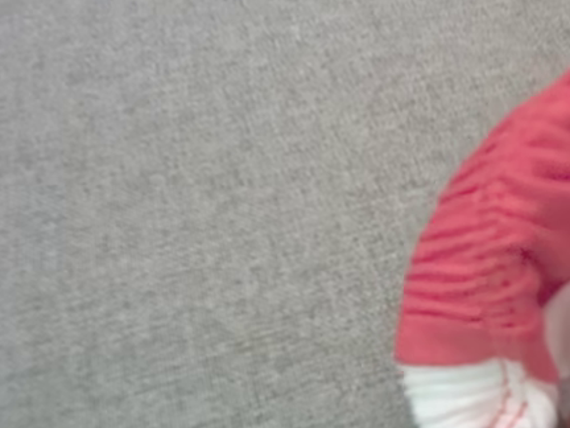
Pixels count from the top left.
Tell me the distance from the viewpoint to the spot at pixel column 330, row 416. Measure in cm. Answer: roughly 9.8 cm
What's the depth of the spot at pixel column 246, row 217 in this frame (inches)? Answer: roughly 5.1 in
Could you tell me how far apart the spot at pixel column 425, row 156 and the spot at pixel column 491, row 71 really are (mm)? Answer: roughly 28 mm
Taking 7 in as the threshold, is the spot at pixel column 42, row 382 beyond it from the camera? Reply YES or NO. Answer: NO
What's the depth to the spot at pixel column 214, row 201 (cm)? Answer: roughly 13.3 cm
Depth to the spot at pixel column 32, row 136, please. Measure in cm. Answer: roughly 15.7 cm
